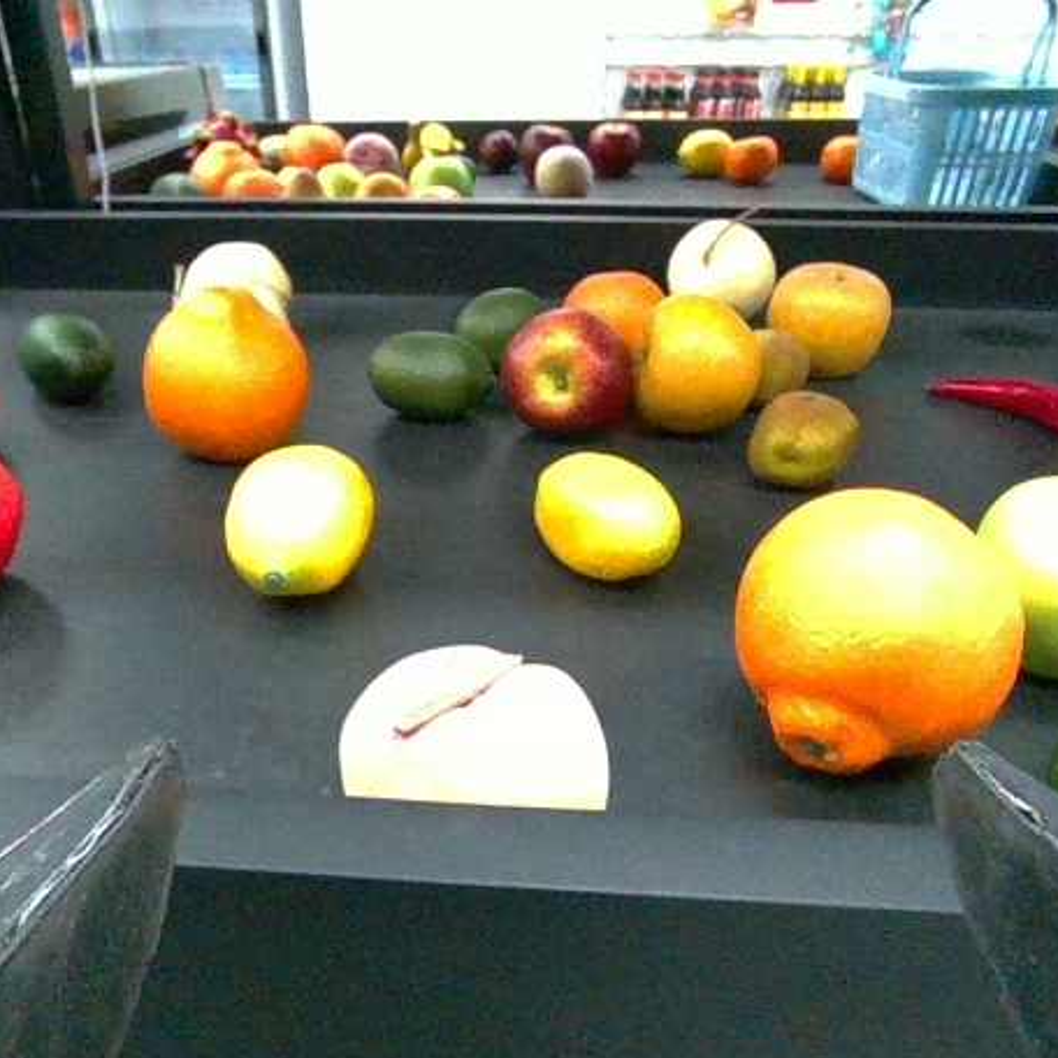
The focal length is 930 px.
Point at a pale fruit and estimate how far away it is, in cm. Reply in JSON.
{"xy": [476, 727], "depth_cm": 29.6}
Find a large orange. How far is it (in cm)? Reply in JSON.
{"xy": [878, 622], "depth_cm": 28.3}
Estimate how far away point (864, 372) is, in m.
0.703
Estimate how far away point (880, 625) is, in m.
0.283
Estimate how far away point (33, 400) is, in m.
0.657
